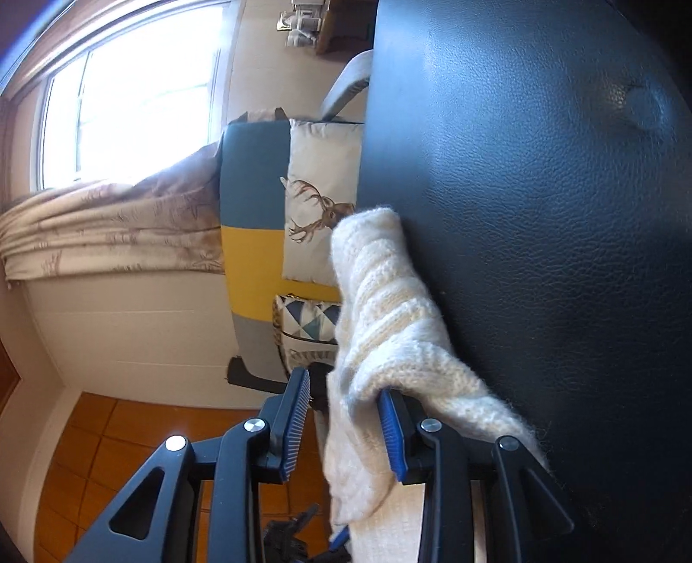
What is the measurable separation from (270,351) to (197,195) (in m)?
0.663

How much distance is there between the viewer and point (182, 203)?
72.5 centimetres

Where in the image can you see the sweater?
(381, 294)

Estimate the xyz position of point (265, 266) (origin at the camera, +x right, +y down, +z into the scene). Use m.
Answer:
(-0.251, -0.116, 0.837)

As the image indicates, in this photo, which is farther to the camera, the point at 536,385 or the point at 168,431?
the point at 168,431

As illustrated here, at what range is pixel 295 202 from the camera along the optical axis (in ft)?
2.218

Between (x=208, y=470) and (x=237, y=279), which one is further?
(x=237, y=279)

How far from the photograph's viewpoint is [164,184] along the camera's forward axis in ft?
2.144

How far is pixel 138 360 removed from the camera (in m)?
1.217

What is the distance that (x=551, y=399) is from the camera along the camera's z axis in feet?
0.237

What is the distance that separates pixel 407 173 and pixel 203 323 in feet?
4.114

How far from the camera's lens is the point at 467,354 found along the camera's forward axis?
0.431ft

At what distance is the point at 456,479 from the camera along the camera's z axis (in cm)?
5.3

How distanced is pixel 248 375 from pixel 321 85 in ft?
4.418

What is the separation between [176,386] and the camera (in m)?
1.348

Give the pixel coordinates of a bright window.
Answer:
(130,108)

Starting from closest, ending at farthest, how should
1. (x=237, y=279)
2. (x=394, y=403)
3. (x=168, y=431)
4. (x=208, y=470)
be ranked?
(x=208, y=470) < (x=394, y=403) < (x=237, y=279) < (x=168, y=431)

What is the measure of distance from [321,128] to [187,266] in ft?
2.459

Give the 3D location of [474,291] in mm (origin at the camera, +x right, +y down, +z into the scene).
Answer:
(69, -5, 126)
